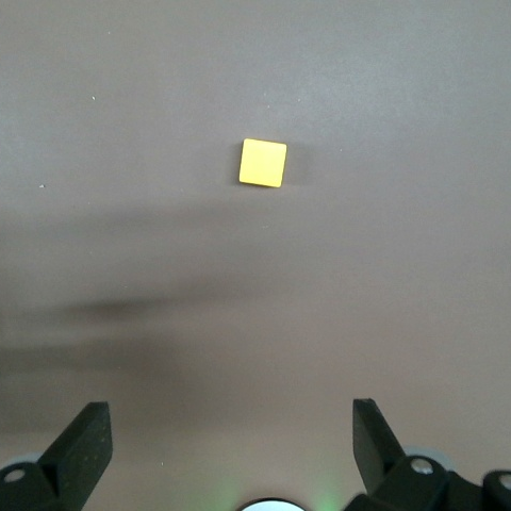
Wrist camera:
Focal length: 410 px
**How much does the wrist need to advance for the fingertips to be even with the yellow block? Measure in centimeters.**
34.5

**In the image seen by the wrist camera, must the arm shift upward or downward to aim at the yellow block?**
up

**Relative to the TCP, is the yellow block off to the right? (Y/N)**
Y

